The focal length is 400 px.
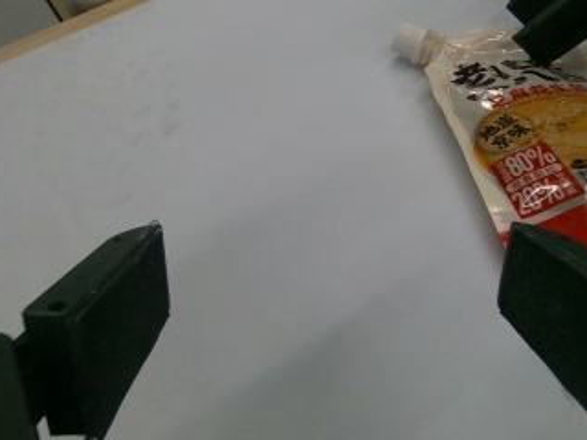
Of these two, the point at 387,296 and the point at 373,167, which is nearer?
the point at 387,296

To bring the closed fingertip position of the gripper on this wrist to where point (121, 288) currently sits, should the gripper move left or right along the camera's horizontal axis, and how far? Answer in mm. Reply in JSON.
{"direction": "left", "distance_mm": 41}

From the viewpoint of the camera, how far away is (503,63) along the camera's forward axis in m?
0.211

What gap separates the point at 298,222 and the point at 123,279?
11.6 cm

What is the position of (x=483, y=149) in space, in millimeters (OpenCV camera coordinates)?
(85, -32, 179)

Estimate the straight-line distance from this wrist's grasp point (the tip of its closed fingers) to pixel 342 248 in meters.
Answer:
0.062

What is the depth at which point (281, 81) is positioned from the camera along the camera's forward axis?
25.1cm

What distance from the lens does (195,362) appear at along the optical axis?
0.155 m

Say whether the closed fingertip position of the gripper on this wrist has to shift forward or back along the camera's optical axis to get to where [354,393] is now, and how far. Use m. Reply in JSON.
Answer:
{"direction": "forward", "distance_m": 0.026}

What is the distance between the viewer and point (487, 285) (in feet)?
0.506

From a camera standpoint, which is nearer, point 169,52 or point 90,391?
point 90,391

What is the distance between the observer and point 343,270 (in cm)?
16.8

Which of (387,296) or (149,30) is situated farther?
(149,30)

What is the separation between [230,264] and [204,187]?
0.051 m

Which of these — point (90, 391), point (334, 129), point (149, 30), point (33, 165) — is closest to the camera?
point (90, 391)

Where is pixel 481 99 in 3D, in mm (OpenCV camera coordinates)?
(91, -59, 194)

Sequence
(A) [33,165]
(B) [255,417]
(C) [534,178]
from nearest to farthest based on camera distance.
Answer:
(B) [255,417] → (C) [534,178] → (A) [33,165]

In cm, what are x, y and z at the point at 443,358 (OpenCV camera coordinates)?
(5.3, 4.9, 14.1)

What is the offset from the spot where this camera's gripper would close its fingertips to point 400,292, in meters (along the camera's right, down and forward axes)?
(0.034, 0.021, 0.045)

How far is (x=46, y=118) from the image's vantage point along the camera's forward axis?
0.271 meters

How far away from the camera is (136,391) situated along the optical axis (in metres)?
0.152

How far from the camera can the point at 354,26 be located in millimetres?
274

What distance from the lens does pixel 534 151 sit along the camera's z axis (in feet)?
0.546

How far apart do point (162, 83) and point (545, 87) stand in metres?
0.228

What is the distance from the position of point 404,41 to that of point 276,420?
0.680ft

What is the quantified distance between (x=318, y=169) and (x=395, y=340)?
0.093 m

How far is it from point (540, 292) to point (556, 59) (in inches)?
7.10
